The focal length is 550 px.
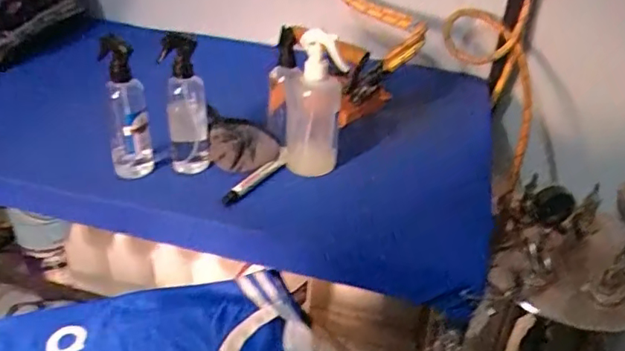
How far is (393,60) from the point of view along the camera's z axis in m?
0.900

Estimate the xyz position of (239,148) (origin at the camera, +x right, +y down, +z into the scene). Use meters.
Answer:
(-0.103, -0.039, 0.780)

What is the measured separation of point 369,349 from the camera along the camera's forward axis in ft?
4.761

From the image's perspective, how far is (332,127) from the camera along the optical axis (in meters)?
0.782

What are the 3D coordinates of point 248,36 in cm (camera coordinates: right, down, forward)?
(-16.6, -35.8, 141.7)

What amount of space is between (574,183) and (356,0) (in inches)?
27.93

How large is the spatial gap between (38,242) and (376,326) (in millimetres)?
964

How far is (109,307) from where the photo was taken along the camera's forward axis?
0.692 m

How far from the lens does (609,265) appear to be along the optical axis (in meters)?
0.851

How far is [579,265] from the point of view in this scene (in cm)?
88.8

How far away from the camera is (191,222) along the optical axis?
0.692m

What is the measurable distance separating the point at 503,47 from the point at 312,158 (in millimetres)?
485

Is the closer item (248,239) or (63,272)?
(248,239)

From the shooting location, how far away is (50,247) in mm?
1532

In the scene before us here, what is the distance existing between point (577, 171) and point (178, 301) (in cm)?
103.8

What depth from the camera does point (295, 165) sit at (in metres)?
0.821

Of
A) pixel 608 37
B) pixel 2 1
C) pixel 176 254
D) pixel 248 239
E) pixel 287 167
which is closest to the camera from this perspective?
pixel 248 239

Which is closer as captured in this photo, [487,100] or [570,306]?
[570,306]

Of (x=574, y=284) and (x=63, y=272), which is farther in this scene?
(x=63, y=272)

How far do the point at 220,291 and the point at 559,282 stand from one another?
0.551 metres

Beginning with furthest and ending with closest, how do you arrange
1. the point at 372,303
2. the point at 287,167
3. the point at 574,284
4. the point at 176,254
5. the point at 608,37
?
1. the point at 372,303
2. the point at 176,254
3. the point at 608,37
4. the point at 574,284
5. the point at 287,167

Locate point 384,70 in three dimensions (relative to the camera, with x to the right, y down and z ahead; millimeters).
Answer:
(119, -174, 909)

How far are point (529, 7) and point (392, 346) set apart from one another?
88.1 cm
